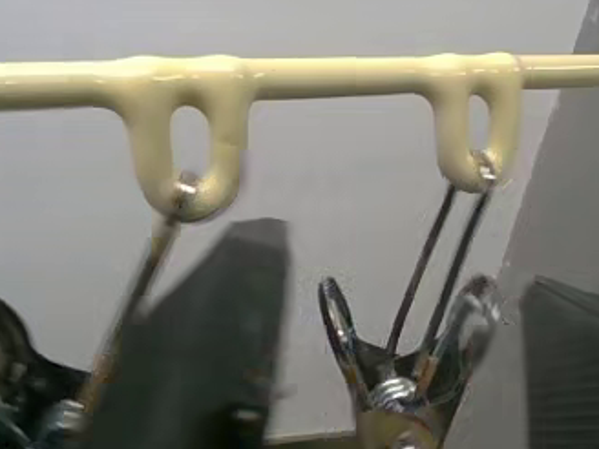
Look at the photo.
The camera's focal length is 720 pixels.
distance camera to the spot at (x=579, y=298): 0.09 m
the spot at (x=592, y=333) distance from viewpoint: 0.08 m
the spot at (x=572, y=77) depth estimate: 0.14 m
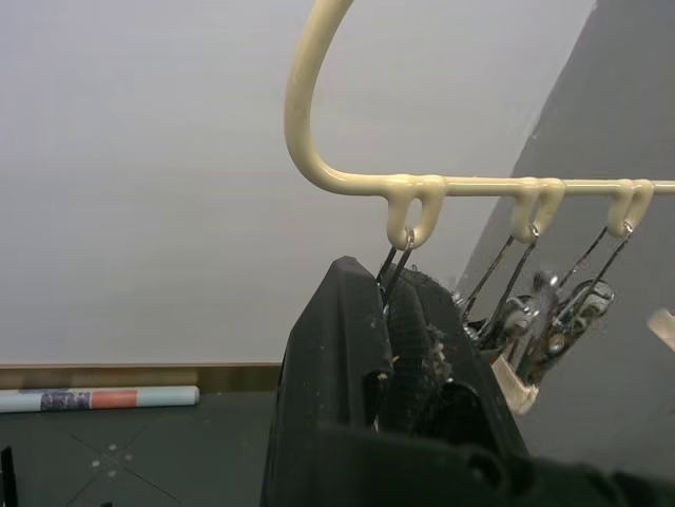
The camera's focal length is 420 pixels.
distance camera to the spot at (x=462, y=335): 0.07 m
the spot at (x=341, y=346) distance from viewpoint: 0.07 m
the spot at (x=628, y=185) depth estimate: 0.16 m
